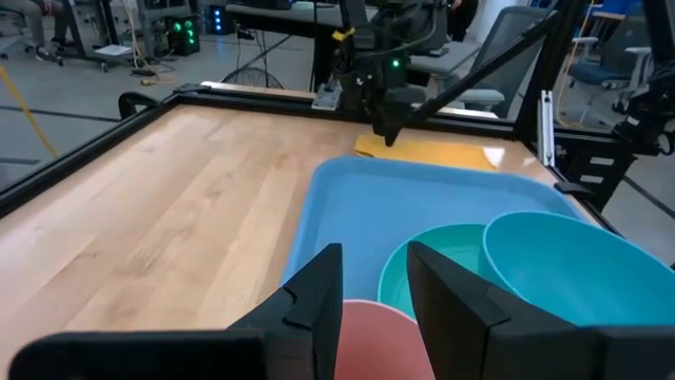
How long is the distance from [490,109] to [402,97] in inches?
46.76

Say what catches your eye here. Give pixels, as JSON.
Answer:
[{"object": "pink cup", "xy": [374, 338]}]

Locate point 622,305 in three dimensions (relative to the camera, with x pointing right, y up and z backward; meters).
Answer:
(0.237, -0.094, -0.283)

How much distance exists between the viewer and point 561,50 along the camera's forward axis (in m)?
0.62

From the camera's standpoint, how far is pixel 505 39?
1.64 meters

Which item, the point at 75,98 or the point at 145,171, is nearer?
the point at 145,171

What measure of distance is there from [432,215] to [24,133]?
3.06 m

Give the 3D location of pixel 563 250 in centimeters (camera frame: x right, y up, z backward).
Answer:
(21.1, -5.3, -31.9)

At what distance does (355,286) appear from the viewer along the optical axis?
0.34 m

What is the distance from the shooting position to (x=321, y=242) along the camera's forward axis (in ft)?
1.26

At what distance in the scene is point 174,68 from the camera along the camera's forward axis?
3912mm

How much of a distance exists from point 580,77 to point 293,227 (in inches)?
135.02

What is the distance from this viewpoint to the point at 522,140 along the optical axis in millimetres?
714

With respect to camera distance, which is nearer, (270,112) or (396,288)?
(396,288)

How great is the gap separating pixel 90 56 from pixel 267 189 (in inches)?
178.21

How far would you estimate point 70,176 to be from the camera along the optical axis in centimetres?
45.5

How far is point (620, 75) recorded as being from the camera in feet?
9.10

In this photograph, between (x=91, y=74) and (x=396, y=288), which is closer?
(x=396, y=288)
